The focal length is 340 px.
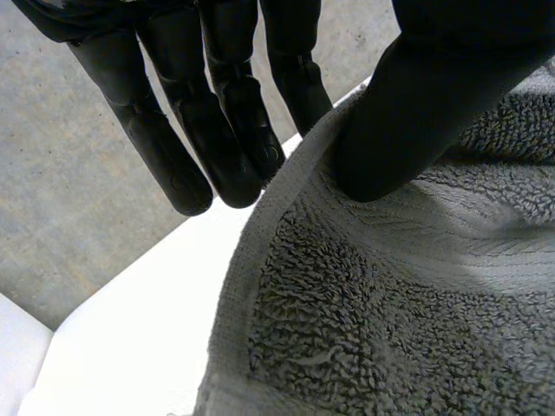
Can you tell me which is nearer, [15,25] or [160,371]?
[160,371]

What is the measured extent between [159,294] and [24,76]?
0.361 metres

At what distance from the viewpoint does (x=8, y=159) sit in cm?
48.9

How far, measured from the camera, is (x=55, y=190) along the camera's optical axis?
0.521 meters

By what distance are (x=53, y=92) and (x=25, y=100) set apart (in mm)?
38

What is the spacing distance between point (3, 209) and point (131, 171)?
187 mm

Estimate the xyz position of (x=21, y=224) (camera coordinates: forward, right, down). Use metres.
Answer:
(0.514, -0.392, 0.021)

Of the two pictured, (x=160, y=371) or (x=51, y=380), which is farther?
(x=51, y=380)

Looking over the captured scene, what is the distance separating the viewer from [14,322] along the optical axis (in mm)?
498

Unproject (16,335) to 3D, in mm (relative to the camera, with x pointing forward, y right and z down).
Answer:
(482, -374, 179)

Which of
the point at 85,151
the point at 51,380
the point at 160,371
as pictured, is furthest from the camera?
the point at 85,151

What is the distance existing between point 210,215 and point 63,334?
0.955 ft

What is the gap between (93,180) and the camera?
53.9cm

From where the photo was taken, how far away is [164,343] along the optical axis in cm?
39.2

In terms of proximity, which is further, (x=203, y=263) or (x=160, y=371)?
(x=203, y=263)

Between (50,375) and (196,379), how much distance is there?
0.840 feet

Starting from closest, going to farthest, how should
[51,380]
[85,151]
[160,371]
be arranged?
1. [160,371]
2. [51,380]
3. [85,151]

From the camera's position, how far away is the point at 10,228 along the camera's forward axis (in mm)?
510

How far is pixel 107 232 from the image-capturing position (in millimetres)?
566

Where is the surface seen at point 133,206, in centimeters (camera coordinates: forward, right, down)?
(57.4, -24.4, -0.7)

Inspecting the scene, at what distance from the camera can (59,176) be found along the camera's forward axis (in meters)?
0.519

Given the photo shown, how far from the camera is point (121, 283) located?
0.552 metres

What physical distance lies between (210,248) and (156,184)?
162mm
